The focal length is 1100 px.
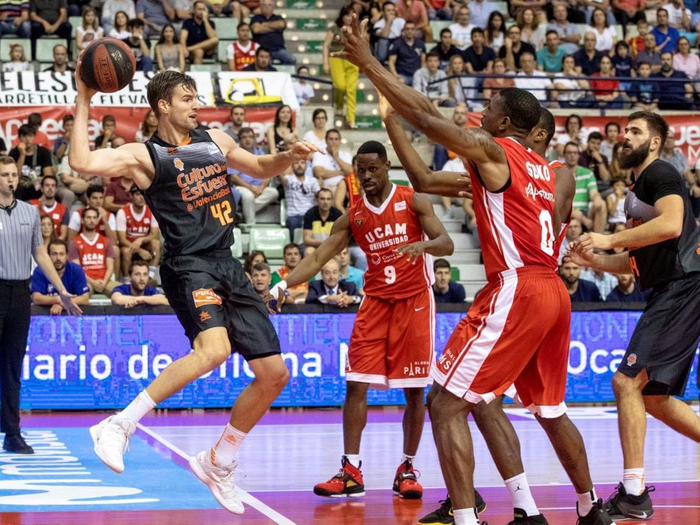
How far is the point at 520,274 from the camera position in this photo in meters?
5.55

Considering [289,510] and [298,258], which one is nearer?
[289,510]

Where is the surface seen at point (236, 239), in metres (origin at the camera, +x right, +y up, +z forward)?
(-1.59, 0.33, 15.25)

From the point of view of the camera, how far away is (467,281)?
1570cm

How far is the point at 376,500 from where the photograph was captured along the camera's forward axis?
7.05 meters

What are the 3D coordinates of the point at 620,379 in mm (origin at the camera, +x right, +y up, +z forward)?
(1629, -704, 6630)

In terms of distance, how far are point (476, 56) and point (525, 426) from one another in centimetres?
930

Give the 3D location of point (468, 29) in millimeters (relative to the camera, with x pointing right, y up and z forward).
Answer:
(2122, 4154, 19585)

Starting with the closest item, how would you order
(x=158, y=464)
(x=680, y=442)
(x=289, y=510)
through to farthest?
(x=289, y=510) → (x=158, y=464) → (x=680, y=442)

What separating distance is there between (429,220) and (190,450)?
10.4ft

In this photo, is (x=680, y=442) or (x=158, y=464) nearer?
(x=158, y=464)

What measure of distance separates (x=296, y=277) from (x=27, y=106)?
31.3ft

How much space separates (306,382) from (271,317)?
0.93 metres

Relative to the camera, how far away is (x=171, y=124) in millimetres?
6513

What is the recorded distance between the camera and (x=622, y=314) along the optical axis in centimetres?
1313

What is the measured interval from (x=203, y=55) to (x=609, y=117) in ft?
22.0

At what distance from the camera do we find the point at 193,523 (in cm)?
614

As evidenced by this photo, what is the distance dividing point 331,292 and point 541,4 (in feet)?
32.7

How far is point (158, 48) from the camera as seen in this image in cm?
1736

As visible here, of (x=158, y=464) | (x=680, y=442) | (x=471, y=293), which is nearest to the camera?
(x=158, y=464)

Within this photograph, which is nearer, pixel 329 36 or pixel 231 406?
pixel 231 406

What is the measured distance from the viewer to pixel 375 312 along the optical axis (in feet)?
25.0

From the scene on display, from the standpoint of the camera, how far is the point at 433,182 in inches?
246
